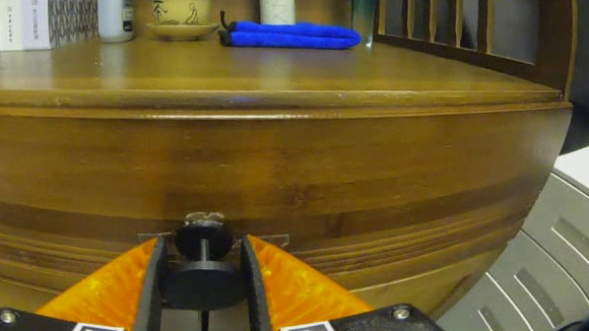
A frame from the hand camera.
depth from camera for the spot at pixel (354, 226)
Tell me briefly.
It's 6.8 inches away.

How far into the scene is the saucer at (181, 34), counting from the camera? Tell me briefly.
The depth is 12.4 inches.

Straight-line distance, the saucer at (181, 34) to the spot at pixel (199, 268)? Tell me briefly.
About 11.7 inches, straight-line.

